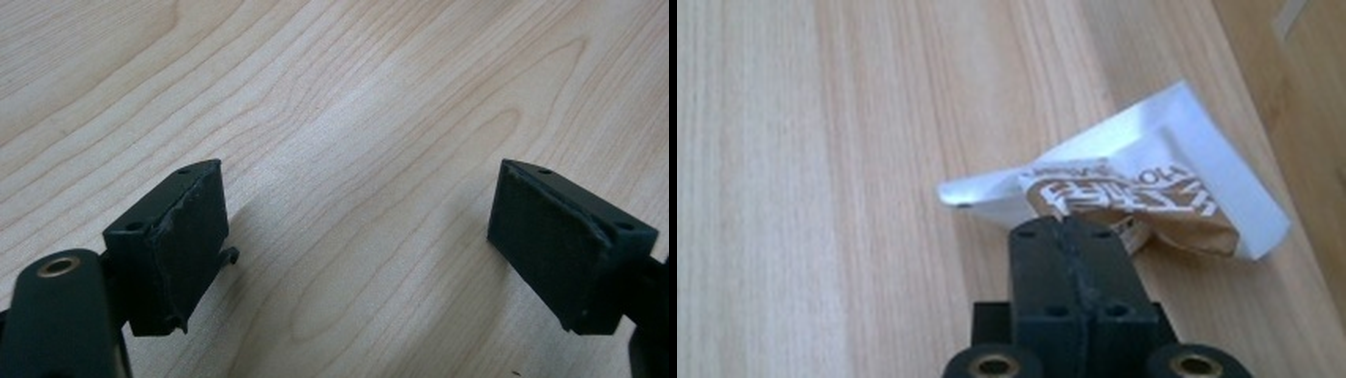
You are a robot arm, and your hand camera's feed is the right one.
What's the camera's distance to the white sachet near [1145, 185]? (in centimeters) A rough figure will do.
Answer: 11 centimetres
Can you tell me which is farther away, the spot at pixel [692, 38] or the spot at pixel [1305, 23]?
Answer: The spot at pixel [692, 38]
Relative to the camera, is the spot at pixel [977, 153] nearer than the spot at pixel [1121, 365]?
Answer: No
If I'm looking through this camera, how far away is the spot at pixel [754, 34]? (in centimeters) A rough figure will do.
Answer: 17 centimetres
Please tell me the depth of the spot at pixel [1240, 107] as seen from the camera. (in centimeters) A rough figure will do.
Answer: 16 centimetres
